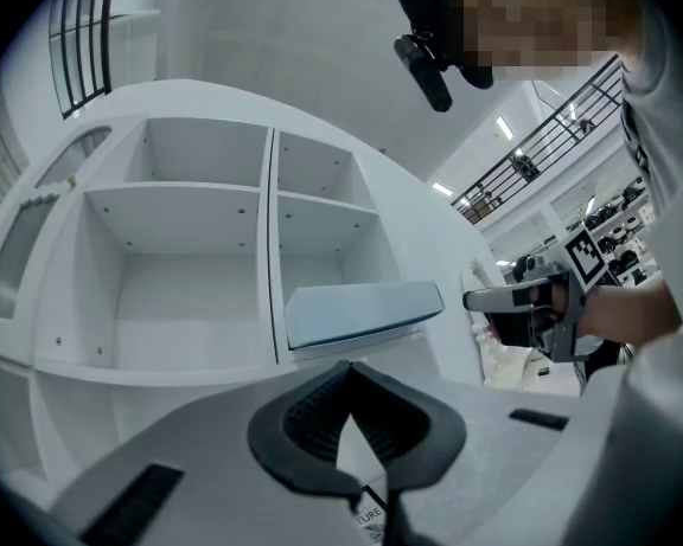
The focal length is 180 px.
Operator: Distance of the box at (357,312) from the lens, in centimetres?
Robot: Estimated at 21.4 centimetres.
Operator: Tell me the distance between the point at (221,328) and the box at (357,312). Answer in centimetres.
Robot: About 36.2 centimetres.
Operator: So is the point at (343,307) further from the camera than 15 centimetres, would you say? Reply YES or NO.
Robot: YES.
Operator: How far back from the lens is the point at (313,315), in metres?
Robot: Roughly 0.195 metres.
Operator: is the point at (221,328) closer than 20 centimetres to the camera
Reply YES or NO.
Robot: NO.
